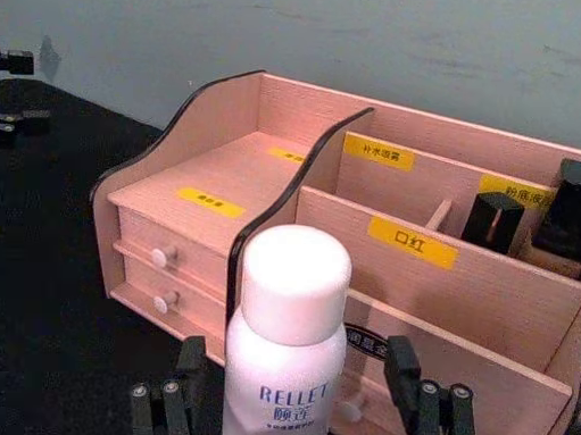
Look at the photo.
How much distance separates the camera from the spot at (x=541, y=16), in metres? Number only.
0.333
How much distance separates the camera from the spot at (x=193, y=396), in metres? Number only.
0.136
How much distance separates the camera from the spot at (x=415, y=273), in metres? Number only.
0.257
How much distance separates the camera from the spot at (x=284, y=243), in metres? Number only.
0.145
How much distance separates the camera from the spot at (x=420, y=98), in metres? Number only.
0.407
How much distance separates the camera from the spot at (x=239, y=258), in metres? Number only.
0.241
